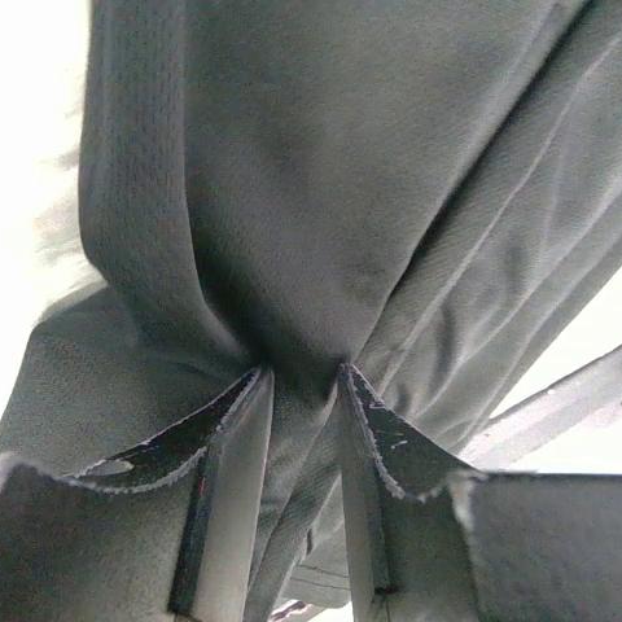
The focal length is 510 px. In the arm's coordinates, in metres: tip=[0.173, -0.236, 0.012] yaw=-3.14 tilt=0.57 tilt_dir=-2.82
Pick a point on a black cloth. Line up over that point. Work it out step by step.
Black cloth: at (390, 187)
Going straight down, the gripper lands at: (300, 374)
Gap right in the picture ≈ 0.025 m
Gap up in the picture ≈ 0.054 m
Picture right, in the arm's axes = (cos(yaw), sin(yaw)) = (cos(-3.14), sin(-3.14)) = (-1.000, -0.002)
Picture up, in the arm's axes = (-sin(yaw), cos(yaw)) = (0.002, -1.000)
Move = gap right * picture right + gap up * picture up = 0.025 * (-1.000, -0.002) + 0.054 * (0.002, -1.000) = (-0.025, -0.054) m
Target = tip + move = (0.173, -0.236) + (-0.025, -0.054) = (0.148, -0.290) m
Distance to move = sqrt((-0.025)^2 + (-0.054)^2) = 0.060 m
Lined up to begin with (within 0.02 m)? 0.060 >= 0.02, so no
